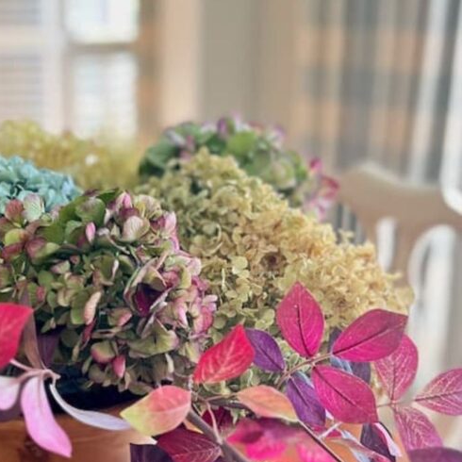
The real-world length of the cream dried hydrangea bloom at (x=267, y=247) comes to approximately 0.242 m.
